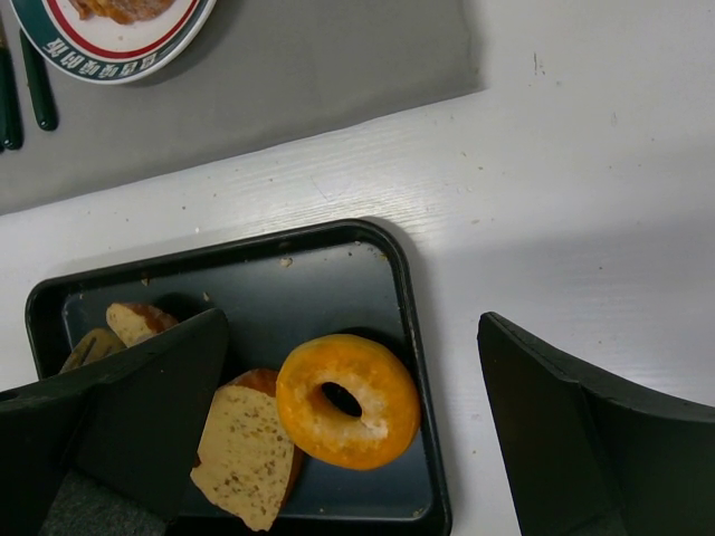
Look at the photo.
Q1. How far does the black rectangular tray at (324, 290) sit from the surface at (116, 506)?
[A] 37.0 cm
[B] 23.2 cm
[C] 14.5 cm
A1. B

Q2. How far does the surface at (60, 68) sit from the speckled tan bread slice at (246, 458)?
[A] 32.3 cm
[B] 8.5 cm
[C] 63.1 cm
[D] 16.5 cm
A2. A

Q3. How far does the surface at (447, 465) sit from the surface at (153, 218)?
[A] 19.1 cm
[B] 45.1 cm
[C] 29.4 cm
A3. C

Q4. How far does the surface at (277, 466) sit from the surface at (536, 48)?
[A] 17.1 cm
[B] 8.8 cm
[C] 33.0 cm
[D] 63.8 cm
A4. C

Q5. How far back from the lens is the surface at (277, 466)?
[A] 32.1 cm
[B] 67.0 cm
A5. A

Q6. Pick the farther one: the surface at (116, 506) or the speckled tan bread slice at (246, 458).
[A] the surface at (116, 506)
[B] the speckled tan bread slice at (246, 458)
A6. B

